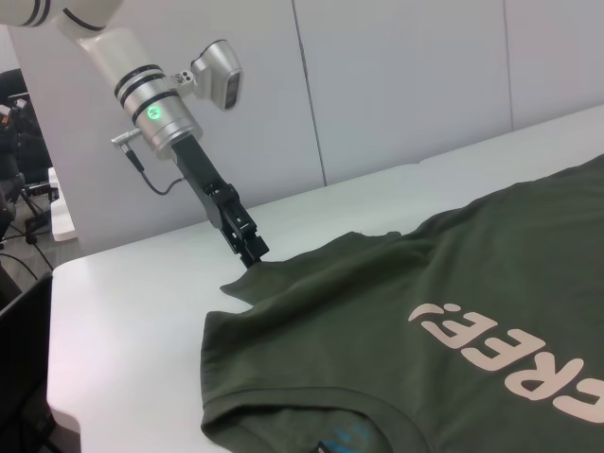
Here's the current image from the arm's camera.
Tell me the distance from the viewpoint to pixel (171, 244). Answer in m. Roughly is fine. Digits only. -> 0.81
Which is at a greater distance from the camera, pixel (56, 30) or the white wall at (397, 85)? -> white wall at (397, 85)
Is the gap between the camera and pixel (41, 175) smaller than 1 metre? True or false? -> false
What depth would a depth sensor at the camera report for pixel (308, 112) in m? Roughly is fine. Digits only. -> 0.93
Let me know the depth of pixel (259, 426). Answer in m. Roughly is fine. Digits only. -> 0.37
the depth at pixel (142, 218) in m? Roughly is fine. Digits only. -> 0.88
